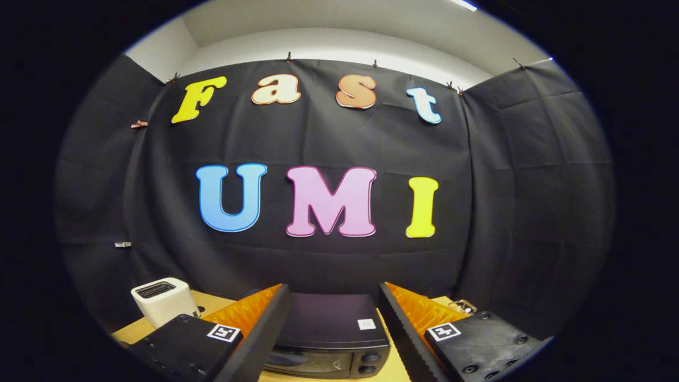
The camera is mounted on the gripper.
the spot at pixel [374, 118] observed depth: 87 centimetres
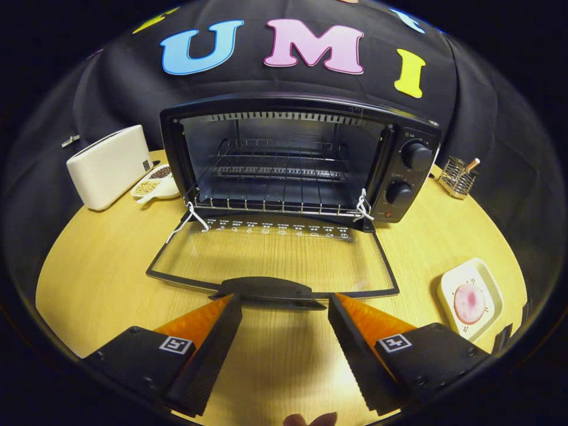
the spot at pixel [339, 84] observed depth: 51 centimetres
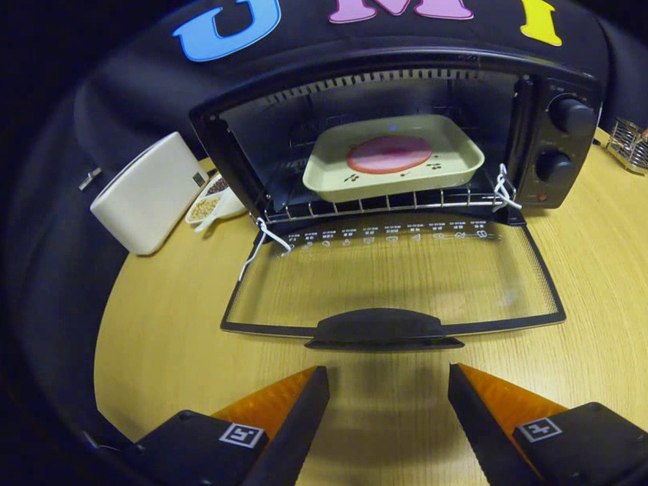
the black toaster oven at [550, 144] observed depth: 13 centimetres
